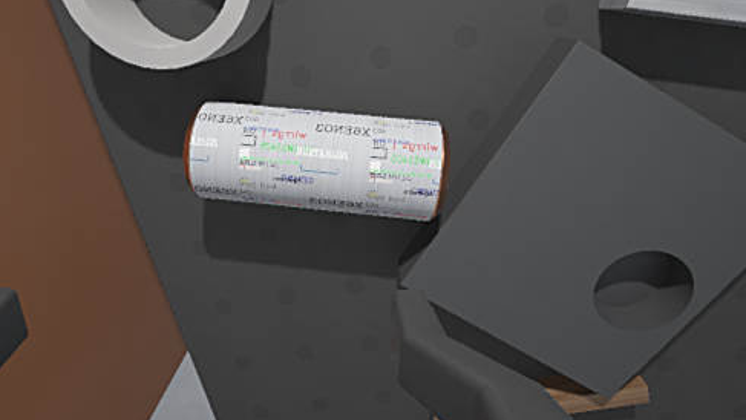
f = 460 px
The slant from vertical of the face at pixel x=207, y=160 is 84 degrees.
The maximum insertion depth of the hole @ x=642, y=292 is 24 mm.
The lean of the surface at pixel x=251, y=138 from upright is 55 degrees.
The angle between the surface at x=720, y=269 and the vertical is 90 degrees.
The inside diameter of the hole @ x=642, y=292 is 52 mm.
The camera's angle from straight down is 24 degrees.
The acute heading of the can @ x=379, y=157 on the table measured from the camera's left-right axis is 6 degrees.
